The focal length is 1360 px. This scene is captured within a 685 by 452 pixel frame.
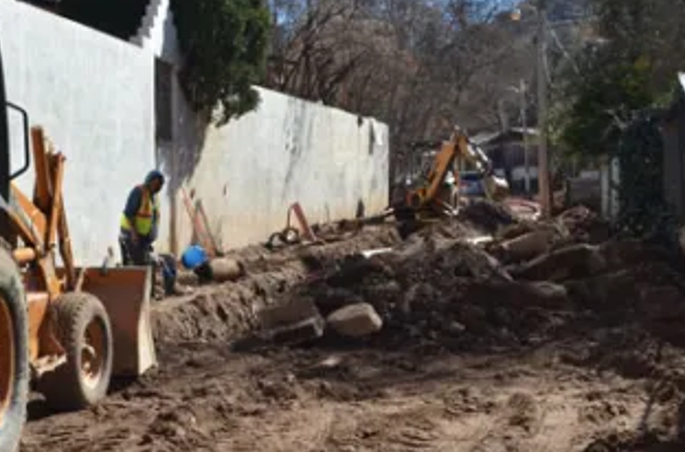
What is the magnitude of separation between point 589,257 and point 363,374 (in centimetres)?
584

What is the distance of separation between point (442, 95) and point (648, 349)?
3895 centimetres

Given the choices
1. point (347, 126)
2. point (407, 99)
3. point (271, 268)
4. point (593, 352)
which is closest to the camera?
point (593, 352)

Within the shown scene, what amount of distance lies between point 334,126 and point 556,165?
1607 centimetres

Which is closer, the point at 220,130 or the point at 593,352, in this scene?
the point at 593,352

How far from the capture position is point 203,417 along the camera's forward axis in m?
8.71

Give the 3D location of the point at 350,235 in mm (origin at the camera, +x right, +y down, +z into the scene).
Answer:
(138, 205, 27958)

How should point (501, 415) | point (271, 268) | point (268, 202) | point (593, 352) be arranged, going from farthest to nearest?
point (268, 202) → point (271, 268) → point (593, 352) → point (501, 415)

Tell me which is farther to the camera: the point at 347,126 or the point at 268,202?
the point at 347,126

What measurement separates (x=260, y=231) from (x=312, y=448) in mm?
19144

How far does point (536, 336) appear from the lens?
12.9 meters

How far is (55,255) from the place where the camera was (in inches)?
359

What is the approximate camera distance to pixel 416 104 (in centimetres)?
4927

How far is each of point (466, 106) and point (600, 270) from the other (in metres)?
42.4

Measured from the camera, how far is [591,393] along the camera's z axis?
9.87 metres

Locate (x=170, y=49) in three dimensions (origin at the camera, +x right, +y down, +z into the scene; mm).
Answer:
(-2737, -2813, 21572)

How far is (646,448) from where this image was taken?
25.0 feet

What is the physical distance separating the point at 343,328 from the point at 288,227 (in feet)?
53.3

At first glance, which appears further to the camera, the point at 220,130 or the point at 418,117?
the point at 418,117

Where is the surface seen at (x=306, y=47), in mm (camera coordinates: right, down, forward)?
(-930, -4469, 34377)

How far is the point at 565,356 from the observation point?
1167 cm

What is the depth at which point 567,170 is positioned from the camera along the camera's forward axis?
49.1m

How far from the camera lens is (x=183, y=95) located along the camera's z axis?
22.1 metres
